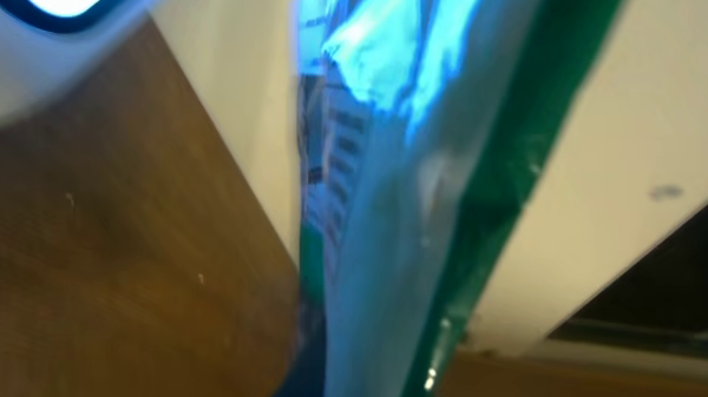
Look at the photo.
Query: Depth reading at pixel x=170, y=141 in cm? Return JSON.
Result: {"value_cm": 25.0}
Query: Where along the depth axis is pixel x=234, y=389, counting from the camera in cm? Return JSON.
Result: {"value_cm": 36.7}
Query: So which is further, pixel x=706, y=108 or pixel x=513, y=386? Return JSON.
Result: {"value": "pixel x=513, y=386"}
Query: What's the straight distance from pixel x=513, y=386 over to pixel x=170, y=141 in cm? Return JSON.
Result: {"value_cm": 65.1}
